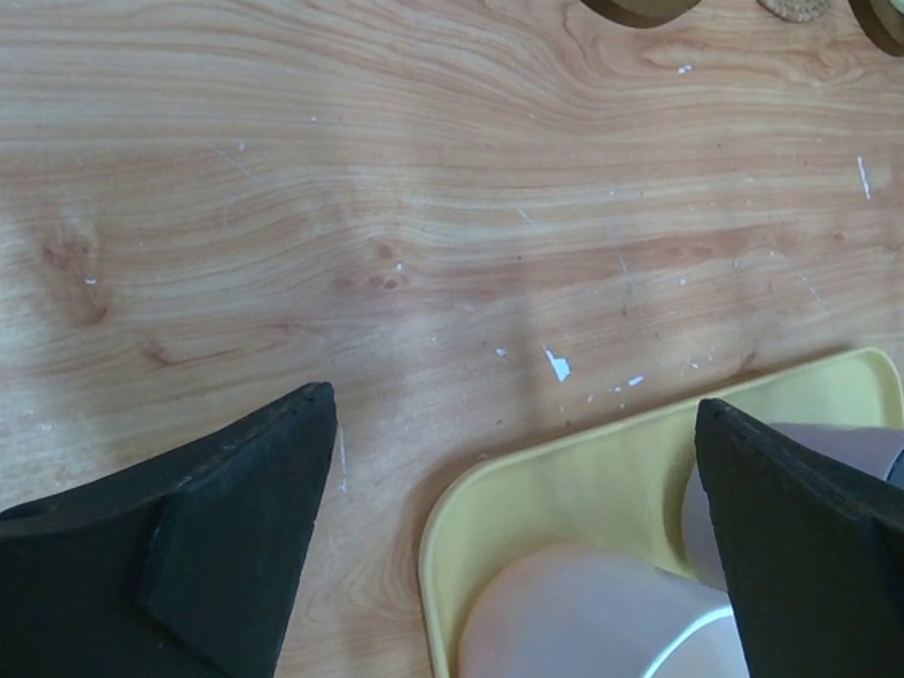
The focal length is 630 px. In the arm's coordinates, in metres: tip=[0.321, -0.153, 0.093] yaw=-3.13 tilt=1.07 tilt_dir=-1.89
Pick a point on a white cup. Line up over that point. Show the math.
White cup: at (579, 627)
Going straight down, the gripper lands at: (392, 397)
Gap right in the image ≈ 0.039 m
Gap up in the image ≈ -0.066 m
Image right, in the arm's axes = (cos(yaw), sin(yaw)) = (cos(-3.13), sin(-3.13)) = (-1.000, -0.012)
Image up, in the arm's axes = (-sin(yaw), cos(yaw)) = (0.012, -1.000)
Move = gap right × image right + gap up × image up = 0.039 × (-1.000, -0.012) + (-0.066) × (0.012, -1.000) = (-0.040, 0.066) m
Goal = tip + move = (0.321, -0.153) + (-0.040, 0.066) = (0.281, -0.087) m
Distance to move = √((-0.040)² + 0.066²) = 0.077 m
Lined up before moving (within 0.02 m)? 0.077 ≥ 0.02, so no
